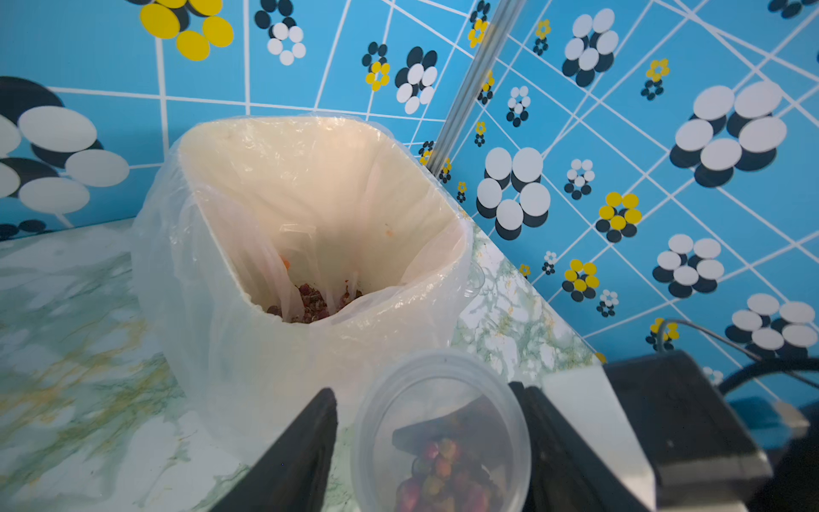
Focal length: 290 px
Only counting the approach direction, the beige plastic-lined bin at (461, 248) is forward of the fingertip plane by 17.4 centimetres.
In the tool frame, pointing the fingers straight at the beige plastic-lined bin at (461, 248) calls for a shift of 3.6 centimetres to the right and 4.0 centimetres down.
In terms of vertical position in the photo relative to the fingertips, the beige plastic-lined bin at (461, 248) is further up.
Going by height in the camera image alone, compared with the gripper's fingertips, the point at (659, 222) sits higher.
